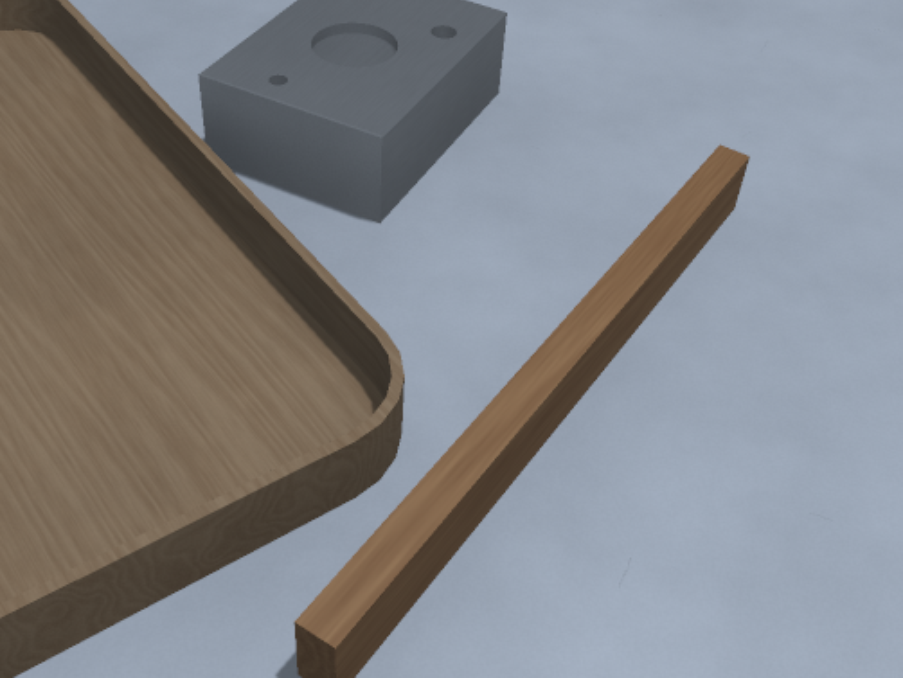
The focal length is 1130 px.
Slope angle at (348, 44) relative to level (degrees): 0
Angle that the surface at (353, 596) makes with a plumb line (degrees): 90
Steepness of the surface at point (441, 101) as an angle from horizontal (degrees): 90
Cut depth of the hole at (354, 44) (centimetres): 0.4
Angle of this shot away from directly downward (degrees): 46
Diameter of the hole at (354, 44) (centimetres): 2.9
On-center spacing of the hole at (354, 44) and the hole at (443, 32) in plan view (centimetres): 3.2
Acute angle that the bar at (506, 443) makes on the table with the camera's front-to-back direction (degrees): 30
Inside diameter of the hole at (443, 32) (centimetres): 0.9
